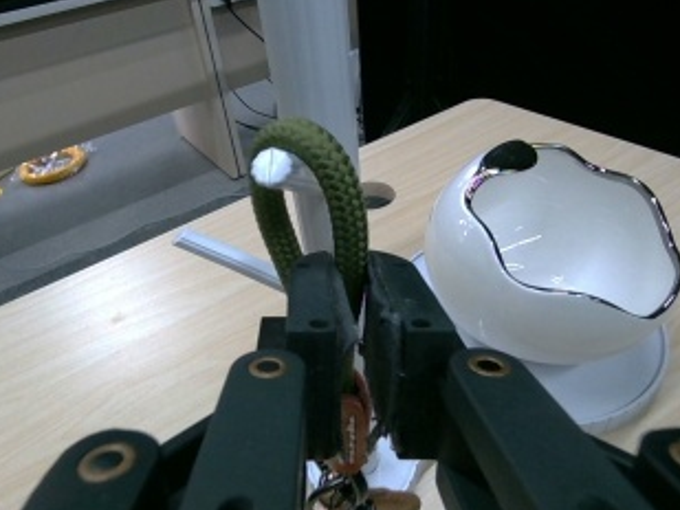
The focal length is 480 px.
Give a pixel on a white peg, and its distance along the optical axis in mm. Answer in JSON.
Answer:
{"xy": [276, 165], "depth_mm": 94}

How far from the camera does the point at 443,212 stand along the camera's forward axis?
0.268 metres

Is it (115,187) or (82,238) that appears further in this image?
(115,187)

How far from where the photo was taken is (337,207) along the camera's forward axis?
0.314 feet

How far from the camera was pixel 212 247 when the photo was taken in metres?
0.157

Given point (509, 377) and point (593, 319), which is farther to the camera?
point (593, 319)

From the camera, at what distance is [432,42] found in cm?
136.2

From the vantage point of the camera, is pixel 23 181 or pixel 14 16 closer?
pixel 14 16

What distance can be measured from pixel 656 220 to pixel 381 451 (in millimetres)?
204

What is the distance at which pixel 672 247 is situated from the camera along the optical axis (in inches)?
10.82

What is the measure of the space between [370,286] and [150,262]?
35.9 centimetres

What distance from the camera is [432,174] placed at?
492mm

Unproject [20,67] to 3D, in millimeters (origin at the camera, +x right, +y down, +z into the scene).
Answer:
(-845, -499, 1208)

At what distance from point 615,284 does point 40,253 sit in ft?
5.592

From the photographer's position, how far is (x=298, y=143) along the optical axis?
0.091m

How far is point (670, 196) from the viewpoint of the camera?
433 mm

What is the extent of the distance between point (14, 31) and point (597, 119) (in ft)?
4.617

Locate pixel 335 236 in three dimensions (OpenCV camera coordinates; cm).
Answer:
(-0.1, -0.4, 10.3)
